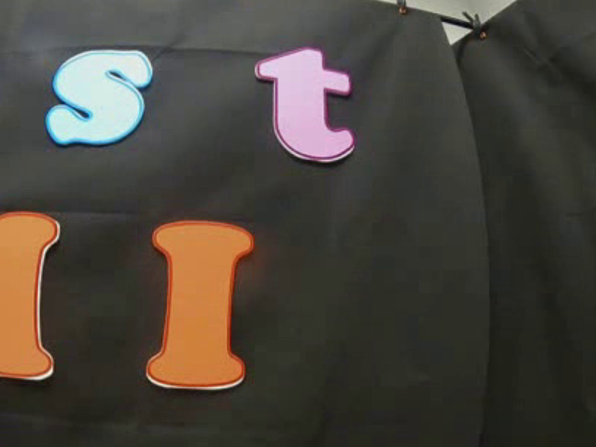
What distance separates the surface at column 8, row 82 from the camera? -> The camera is 30.6 inches from the surface at column 8, row 82.
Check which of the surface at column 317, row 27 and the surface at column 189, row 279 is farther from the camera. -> The more distant is the surface at column 317, row 27.
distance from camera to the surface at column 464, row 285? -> Around 34.6 inches.
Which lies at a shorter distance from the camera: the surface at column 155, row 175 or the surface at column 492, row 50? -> The surface at column 155, row 175 is closer.
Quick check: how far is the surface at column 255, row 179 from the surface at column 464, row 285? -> That's roughly 18.2 inches.
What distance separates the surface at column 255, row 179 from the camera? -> Somewhere near 33.0 inches.
